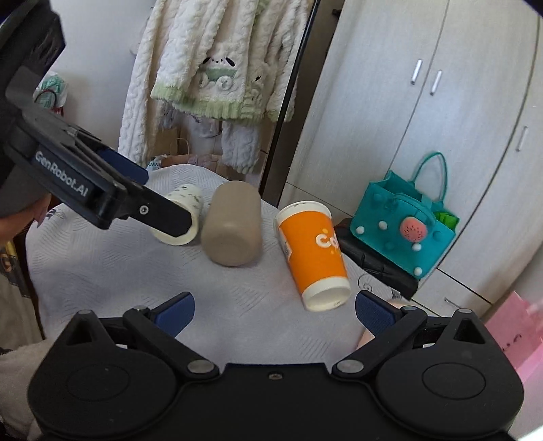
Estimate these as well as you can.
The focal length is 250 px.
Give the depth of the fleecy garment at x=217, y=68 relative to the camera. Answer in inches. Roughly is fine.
23
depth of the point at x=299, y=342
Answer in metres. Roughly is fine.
0.26
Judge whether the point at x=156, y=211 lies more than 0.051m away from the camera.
Yes
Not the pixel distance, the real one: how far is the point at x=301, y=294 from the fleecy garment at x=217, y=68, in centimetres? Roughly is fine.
63
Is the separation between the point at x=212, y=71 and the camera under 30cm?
No
